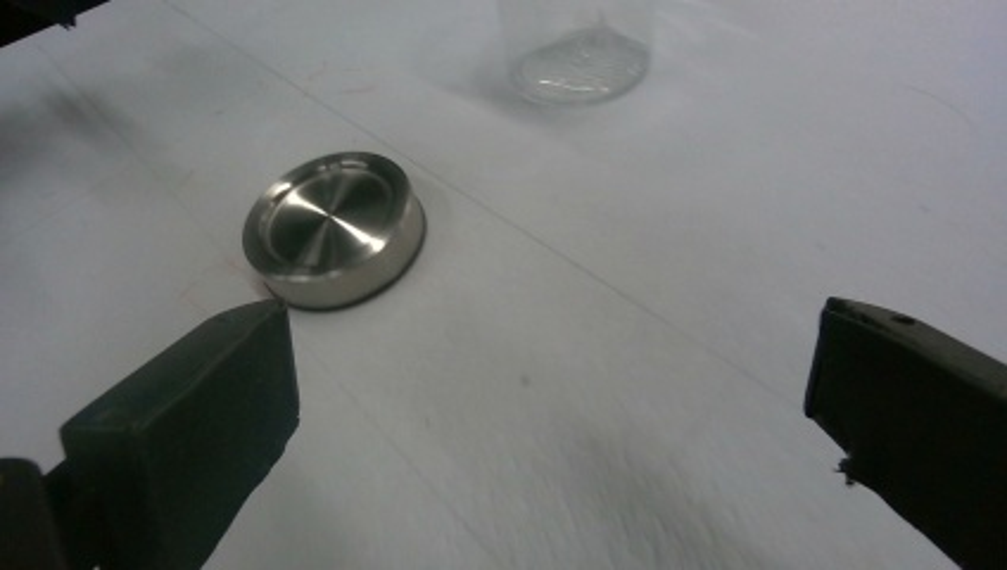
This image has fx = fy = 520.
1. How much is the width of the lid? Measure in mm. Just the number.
68
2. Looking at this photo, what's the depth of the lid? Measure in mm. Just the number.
205
